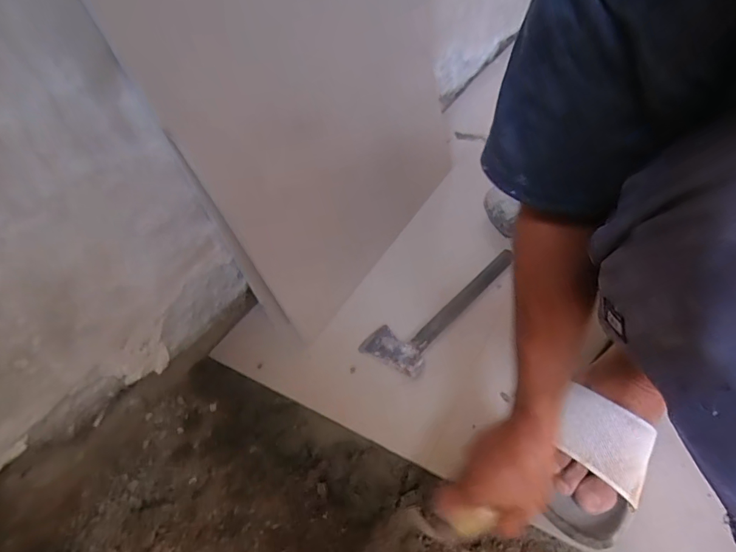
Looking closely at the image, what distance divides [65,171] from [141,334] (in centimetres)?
19.7

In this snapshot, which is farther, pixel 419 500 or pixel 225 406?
pixel 225 406

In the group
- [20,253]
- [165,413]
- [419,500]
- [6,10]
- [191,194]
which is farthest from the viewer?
[165,413]

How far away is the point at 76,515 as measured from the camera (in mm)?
507

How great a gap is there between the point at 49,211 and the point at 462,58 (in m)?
0.989

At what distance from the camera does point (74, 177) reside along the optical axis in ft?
1.348

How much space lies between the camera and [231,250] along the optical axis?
584mm

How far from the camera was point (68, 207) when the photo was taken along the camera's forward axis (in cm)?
41.1

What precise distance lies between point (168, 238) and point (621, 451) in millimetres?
535

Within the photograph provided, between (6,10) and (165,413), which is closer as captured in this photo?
(6,10)

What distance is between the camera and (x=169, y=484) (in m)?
0.540

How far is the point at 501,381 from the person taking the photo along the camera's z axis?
0.535m

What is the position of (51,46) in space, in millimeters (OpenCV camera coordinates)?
(-259, -188, 364)

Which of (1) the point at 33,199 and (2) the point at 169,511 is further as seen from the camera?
(2) the point at 169,511

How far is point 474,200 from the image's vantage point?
818 mm

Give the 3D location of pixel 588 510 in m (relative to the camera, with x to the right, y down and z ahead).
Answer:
(0.215, 0.228, 0.408)

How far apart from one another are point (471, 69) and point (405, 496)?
1087 millimetres

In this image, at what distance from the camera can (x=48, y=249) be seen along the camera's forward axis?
402 millimetres

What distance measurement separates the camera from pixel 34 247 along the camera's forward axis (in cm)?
39.3

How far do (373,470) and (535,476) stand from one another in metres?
0.197

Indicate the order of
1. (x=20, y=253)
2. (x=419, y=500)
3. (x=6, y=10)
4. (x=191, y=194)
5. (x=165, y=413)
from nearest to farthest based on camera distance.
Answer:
(x=6, y=10) → (x=20, y=253) → (x=419, y=500) → (x=191, y=194) → (x=165, y=413)

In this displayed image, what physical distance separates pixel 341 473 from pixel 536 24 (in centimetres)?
47.4

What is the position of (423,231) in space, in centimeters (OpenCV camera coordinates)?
(10.2, -8.1, 76.9)
